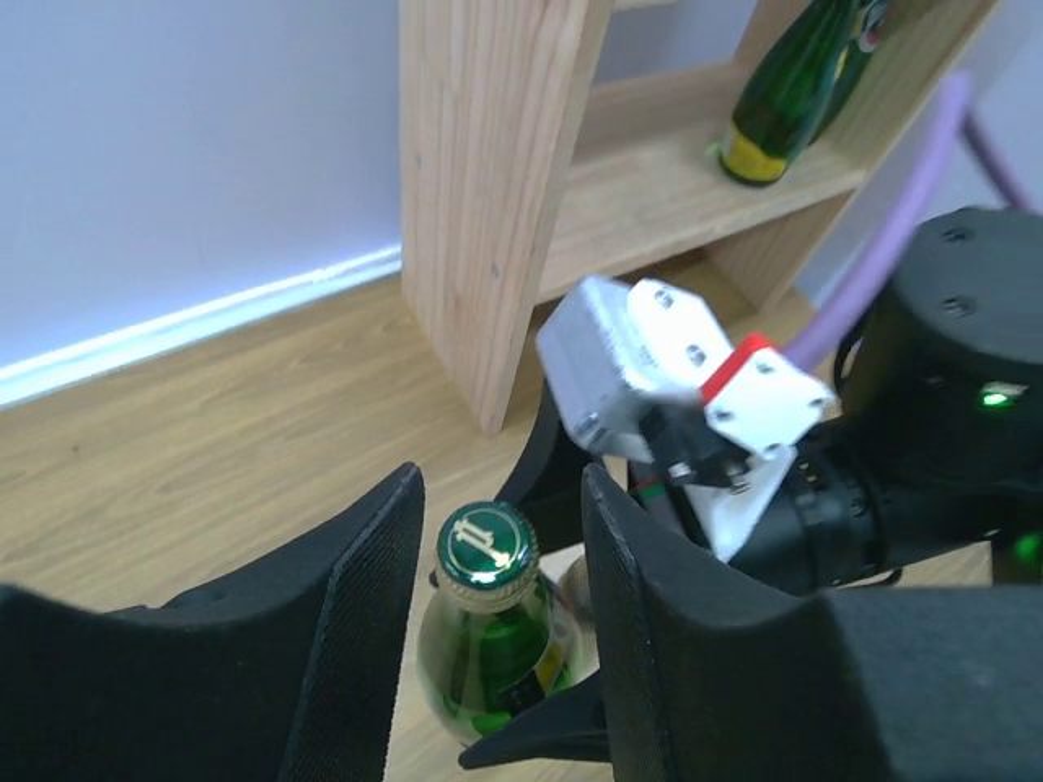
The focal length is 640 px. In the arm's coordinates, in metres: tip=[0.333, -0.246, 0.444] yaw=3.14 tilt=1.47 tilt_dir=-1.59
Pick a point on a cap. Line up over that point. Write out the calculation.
Cap: pixel (486, 549)
Spot straight below the gripper: (482, 535)
Offset right in the picture ≈ 0.001 m
Offset up in the picture ≈ -0.004 m
Picture right, in the arm's axes = (cos(yaw), sin(yaw)) = (cos(3.14), sin(3.14)) = (-1.000, 0.002)
Picture up, in the arm's axes = (-sin(yaw), cos(yaw)) = (-0.002, -1.000)
Move = offset right * picture right + offset up * picture up = 0.001 * (-1.000, 0.002) + (-0.004) * (-0.002, -1.000) = (-0.001, 0.004) m
New position = tip + move = (0.333, -0.246) + (-0.001, 0.004) = (0.332, -0.242) m
Length of the move = sqrt((-0.001)^2 + 0.004^2) = 0.004 m
Already lined up (within 0.02 m)? 0.004 < 0.02, so yes
